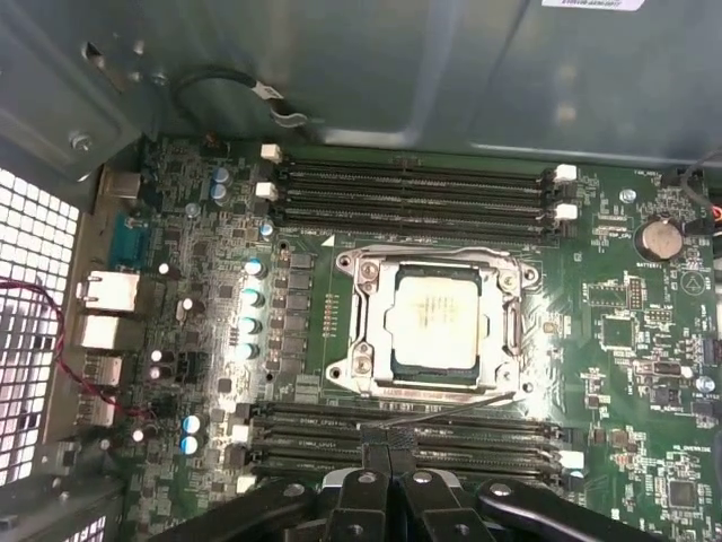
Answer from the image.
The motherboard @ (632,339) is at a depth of 226 mm.
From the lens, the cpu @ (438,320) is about 220 mm away.
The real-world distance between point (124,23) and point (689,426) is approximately 306 mm.
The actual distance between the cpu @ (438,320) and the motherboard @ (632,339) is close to 101 mm.
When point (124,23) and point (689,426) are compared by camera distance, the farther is point (689,426).
